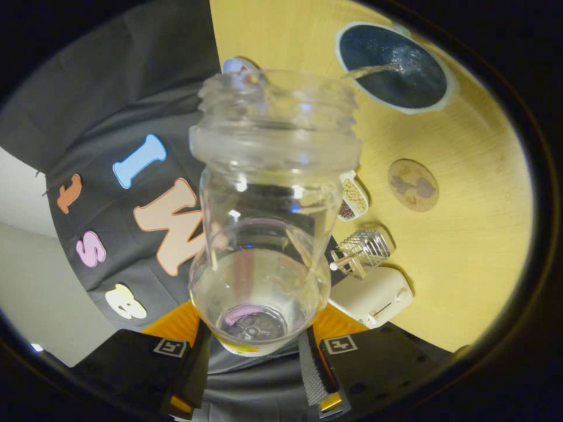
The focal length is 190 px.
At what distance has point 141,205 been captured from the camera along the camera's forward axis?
2.283 feet

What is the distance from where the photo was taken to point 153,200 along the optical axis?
703mm

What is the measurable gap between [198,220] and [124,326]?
0.946m

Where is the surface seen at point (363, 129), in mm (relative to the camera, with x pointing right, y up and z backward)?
(125, 138, -245)

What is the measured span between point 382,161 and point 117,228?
104.4cm

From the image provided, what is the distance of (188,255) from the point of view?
0.702 m

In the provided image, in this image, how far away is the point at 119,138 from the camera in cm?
65.1

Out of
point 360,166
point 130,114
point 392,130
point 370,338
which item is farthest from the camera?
point 130,114

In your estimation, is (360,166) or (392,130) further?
(360,166)

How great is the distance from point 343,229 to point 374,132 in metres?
0.337

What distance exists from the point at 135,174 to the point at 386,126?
3.106 feet

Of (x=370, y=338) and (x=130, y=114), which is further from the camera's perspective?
(x=130, y=114)

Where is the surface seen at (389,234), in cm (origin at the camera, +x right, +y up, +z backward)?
(21.3, -4.8, -33.1)

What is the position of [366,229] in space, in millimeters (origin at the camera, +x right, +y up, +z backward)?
(168, -39, -349)

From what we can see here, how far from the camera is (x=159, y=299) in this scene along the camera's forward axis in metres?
0.675

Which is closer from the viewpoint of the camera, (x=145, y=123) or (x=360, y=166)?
(x=360, y=166)

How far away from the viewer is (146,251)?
2.252 ft

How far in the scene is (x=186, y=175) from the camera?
0.713m

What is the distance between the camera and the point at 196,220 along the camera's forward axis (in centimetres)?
71.4

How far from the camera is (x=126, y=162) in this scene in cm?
68.0

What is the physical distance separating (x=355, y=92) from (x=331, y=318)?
0.927 ft

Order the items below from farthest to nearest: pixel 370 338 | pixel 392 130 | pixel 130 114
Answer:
1. pixel 130 114
2. pixel 392 130
3. pixel 370 338

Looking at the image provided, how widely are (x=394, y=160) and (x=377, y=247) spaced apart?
0.184m
